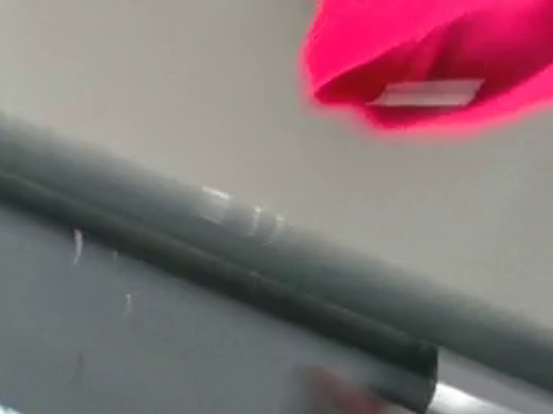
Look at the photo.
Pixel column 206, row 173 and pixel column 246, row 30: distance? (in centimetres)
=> 5.7 cm
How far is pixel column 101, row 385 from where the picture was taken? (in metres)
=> 0.366 m
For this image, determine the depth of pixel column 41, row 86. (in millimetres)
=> 304 mm
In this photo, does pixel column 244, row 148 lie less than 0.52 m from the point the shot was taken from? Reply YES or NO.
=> YES
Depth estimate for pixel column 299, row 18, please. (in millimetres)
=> 270 mm
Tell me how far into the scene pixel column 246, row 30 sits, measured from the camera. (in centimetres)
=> 27.6 cm
